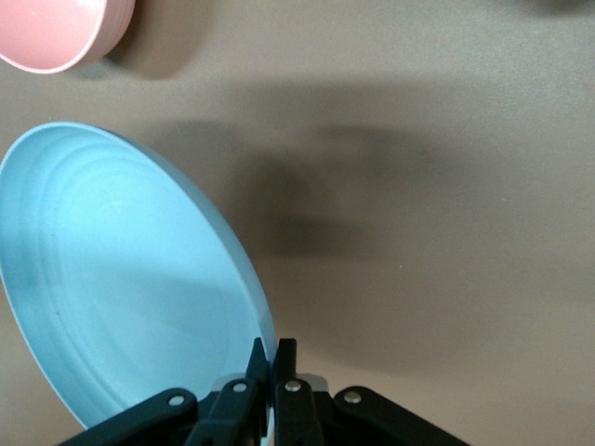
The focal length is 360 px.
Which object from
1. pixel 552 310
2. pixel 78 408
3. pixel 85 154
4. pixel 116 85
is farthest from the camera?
pixel 116 85

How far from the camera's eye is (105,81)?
294mm

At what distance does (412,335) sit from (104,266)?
9.09 inches

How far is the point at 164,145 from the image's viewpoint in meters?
0.30

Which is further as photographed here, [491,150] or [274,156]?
[274,156]

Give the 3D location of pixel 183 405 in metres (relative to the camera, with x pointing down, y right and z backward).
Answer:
(0.054, -0.034, -0.106)

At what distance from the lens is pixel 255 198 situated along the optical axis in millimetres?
291

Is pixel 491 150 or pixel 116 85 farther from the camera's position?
pixel 116 85

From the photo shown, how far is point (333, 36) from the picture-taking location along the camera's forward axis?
0.23 metres

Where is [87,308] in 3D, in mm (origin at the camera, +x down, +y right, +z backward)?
(46, -116, -195)

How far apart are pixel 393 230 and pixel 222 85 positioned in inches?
6.53

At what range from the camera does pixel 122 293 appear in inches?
7.25

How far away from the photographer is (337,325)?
0.31 m

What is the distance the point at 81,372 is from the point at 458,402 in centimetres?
28.5

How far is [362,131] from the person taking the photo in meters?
0.25

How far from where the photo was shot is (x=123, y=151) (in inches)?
5.76

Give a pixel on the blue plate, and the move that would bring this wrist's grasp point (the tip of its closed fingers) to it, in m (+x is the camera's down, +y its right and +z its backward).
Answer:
[120,279], offset (-0.032, -0.080, -0.017)

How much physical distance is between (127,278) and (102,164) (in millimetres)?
58
